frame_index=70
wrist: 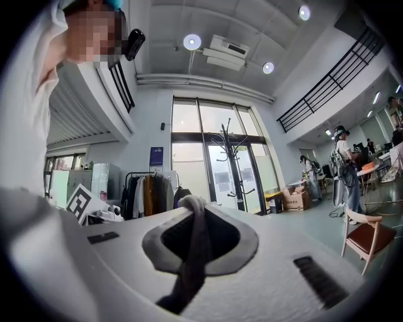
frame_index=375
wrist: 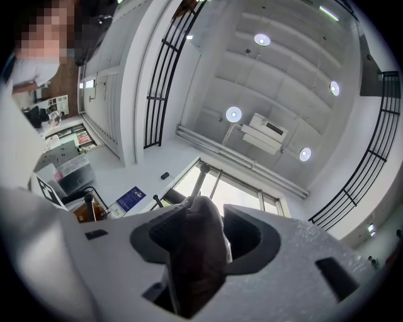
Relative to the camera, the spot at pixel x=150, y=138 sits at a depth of 2.37 m.
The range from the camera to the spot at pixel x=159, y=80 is 1.62 m.
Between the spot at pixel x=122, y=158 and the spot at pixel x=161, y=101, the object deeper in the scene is the spot at pixel x=161, y=101.
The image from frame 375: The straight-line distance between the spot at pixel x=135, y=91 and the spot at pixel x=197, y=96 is 2.60 m.
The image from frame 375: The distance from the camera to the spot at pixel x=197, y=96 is 3.26 m.
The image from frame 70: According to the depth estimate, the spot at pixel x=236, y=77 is 3.61 m from the camera.
